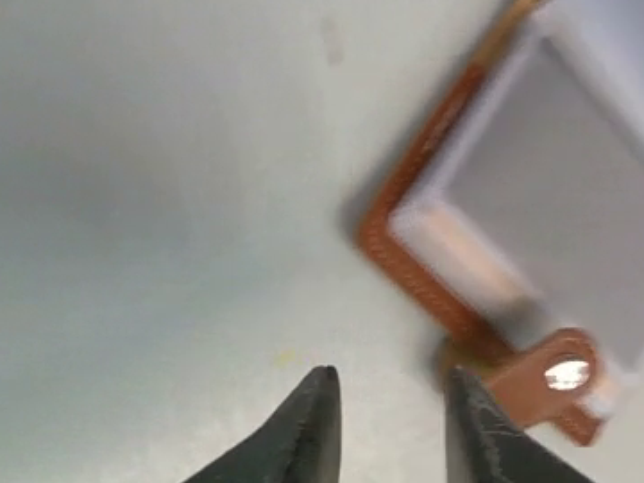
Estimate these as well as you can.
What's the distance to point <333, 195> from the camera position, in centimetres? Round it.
Roughly 19cm from the viewpoint.
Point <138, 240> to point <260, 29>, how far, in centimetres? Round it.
Looks like 5cm.
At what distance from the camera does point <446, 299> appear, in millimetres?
Point <446, 299> sits about 195mm away.
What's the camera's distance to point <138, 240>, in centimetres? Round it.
Depth: 17cm.
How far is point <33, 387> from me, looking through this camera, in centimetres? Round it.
About 16cm.
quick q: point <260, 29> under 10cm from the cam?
Nope.
